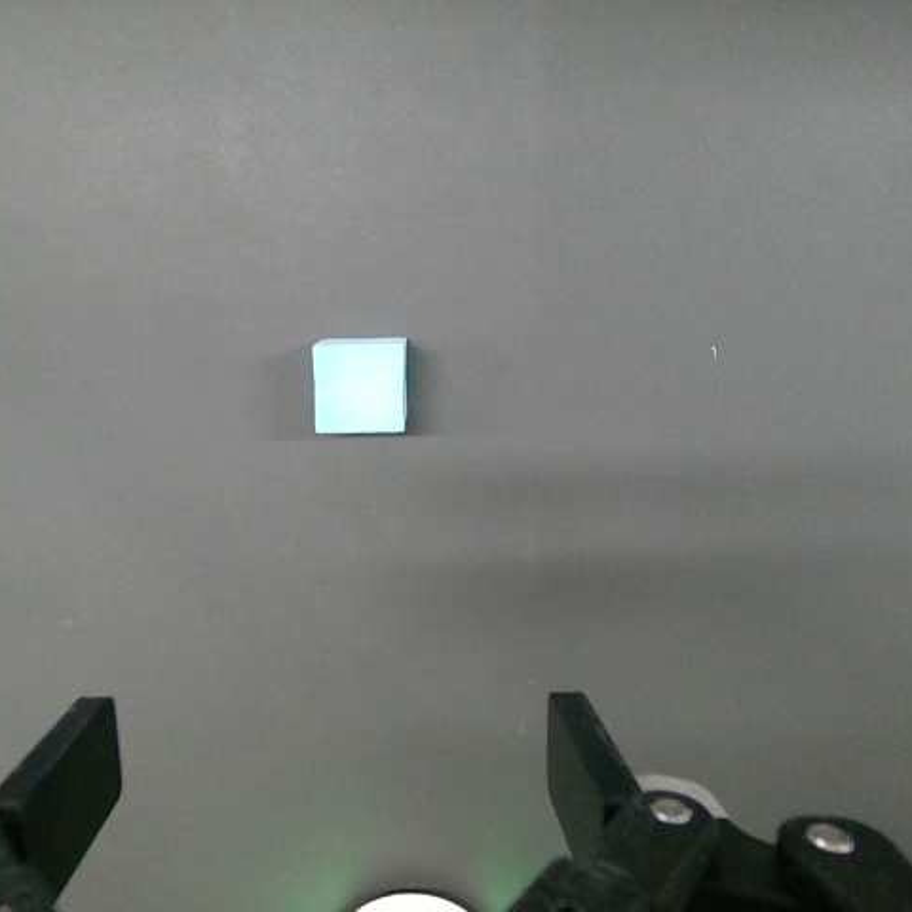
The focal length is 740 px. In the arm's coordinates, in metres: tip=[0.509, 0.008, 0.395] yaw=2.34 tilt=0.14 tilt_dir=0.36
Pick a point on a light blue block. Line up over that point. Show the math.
Light blue block: at (358, 371)
Going straight down, the gripper lands at: (397, 431)
Error right in the picture ≈ -0.023 m
Error up in the picture ≈ 0.051 m
Picture right, in the arm's axes = (cos(yaw), sin(yaw)) = (cos(2.34), sin(2.34)) = (-0.696, 0.718)
Picture up, in the arm's axes = (-sin(yaw), cos(yaw)) = (-0.718, -0.696)
Move = error right × picture right + error up × picture up = -0.023 × (-0.696, 0.718) + 0.051 × (-0.718, -0.696) = (-0.021, -0.052) m
New position = tip + move = (0.509, 0.008) + (-0.021, -0.052) = (0.488, -0.044) m
Length of the move = √((-0.021)² + (-0.052)²) = 0.056 m
Lined up to begin with (within 0.02 m)? 0.056 ≥ 0.02, so no
